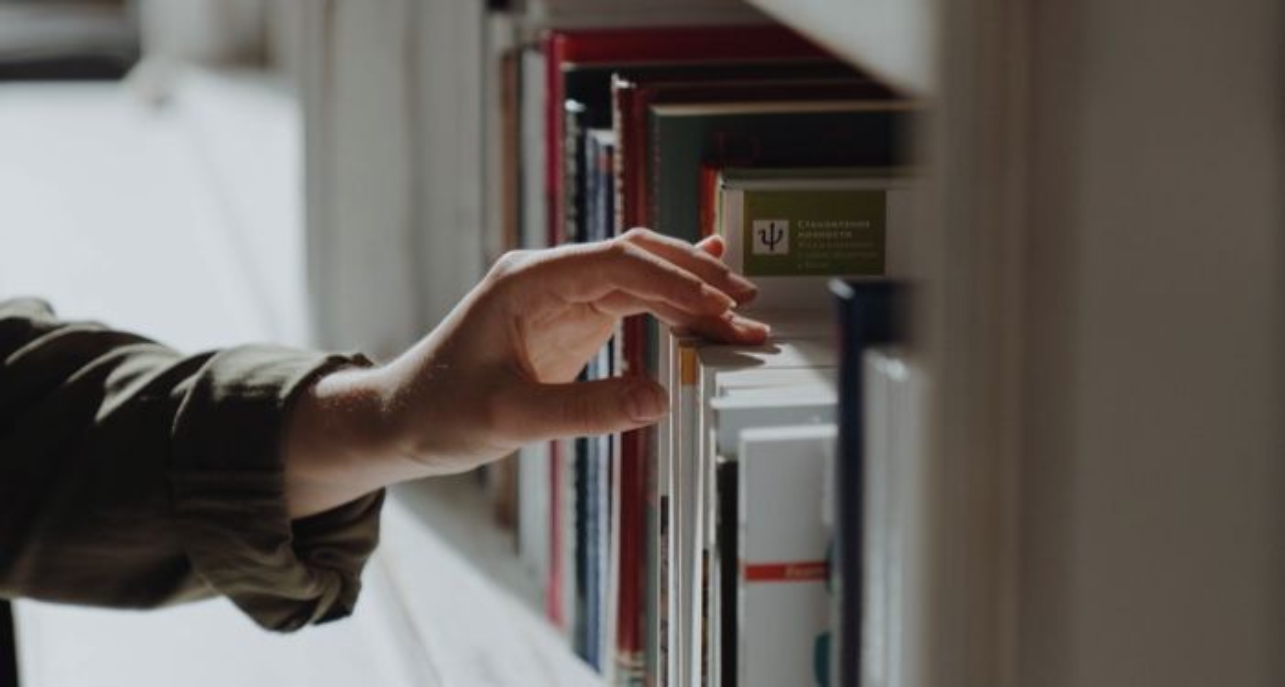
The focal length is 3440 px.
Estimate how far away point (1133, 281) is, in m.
1.084
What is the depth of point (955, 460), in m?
1.104
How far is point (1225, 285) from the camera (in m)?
1.081
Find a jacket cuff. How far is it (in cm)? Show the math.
Position in the image: (254, 493)
Endpoints: (221, 353), (301, 625)
Span in pixels = sqrt((301 - 221)**2 + (625 - 353)**2) = 284 px
Physical span ~ 13.5 cm
Distance = focal length * physical span / span in pixels = 3440 * 13.5 / 284 = 163.5 cm
